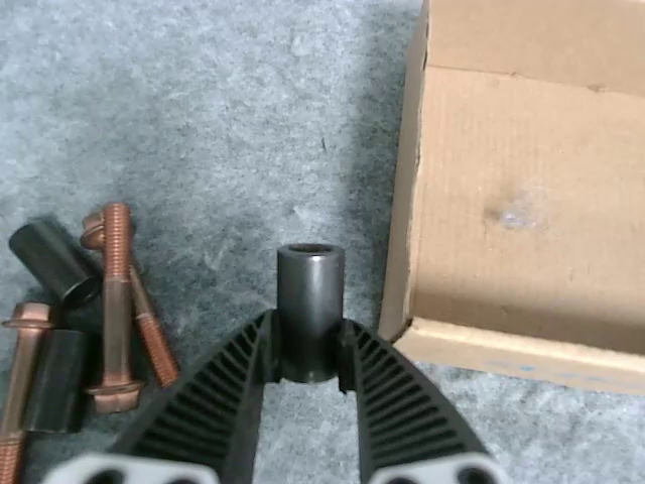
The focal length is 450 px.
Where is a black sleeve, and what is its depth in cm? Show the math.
Pixel: (309, 309)
Edge pixels: (310, 243), (310, 382)
Size in pixels = 382 - 243 = 139 px
Physical size ≈ 3.9 cm
Depth = focal length × physical size / size in pixels = 450 × 3.9 / 139 = 12.6 cm
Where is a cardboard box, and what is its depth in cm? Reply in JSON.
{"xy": [525, 202], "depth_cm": 20.1}
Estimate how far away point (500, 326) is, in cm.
18.0
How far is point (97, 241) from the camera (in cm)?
17.5
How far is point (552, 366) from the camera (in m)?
0.139
